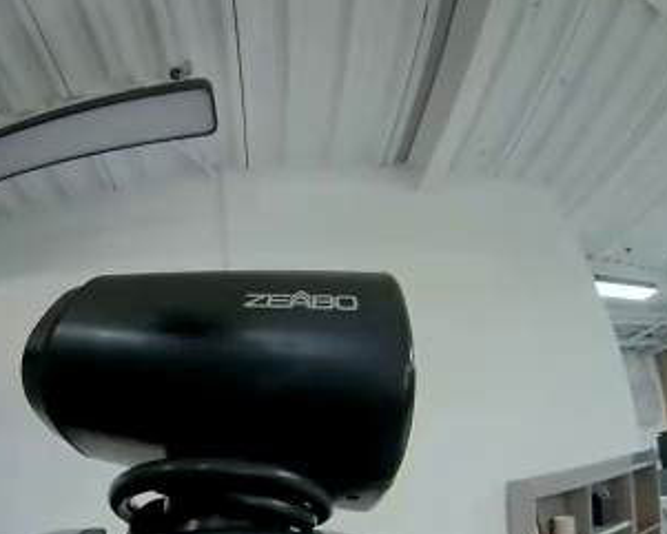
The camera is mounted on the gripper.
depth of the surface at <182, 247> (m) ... 1.36
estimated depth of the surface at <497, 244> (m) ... 1.69
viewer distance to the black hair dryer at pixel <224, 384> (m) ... 0.08
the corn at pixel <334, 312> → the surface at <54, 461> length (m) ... no corn in view
